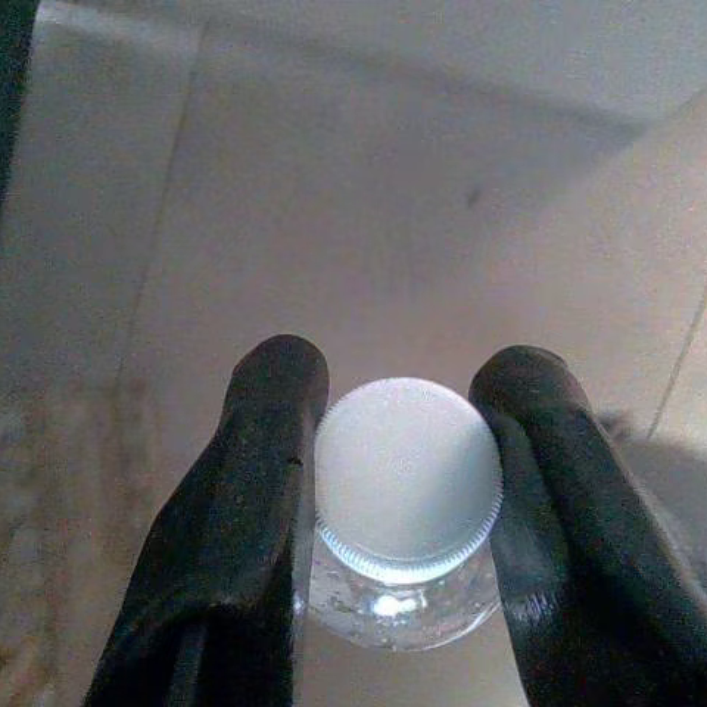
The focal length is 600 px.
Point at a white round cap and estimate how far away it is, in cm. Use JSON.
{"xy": [407, 464], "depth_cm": 8.6}
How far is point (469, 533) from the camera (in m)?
0.084
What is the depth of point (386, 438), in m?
0.087
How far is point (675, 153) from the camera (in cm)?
59.5
